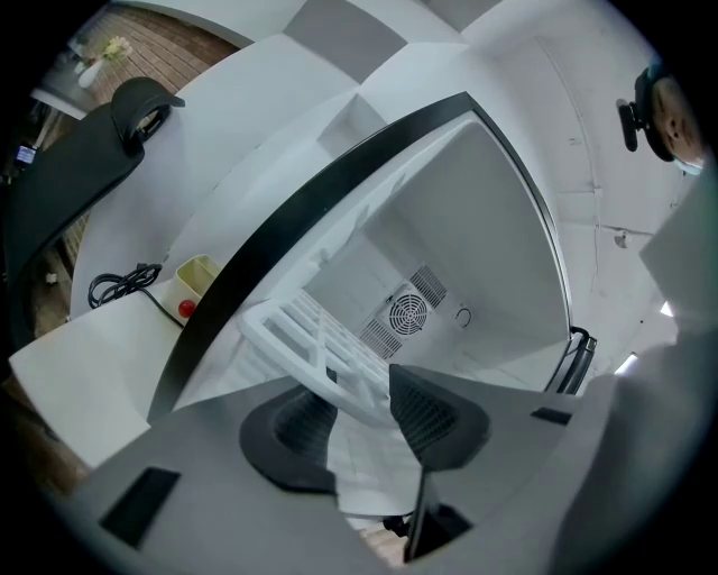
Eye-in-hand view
Taking the spot at pixel (x=294, y=217) as the closer one, how much farther is the round fan grille at pixel (x=405, y=312)? [m]
0.233
Can you tell how far the spot at pixel (x=407, y=242) is from the camera? [m]
0.303
For this image, is the spot at pixel (x=287, y=243) less than 0.04 m away from the camera?
No.
Is the spot at pixel (x=512, y=231) in front of the spot at pixel (x=329, y=236), as seen from the camera?
No.
Which is closest to the camera between the spot at pixel (x=432, y=321) and the spot at pixel (x=298, y=258)?
spot at pixel (x=298, y=258)
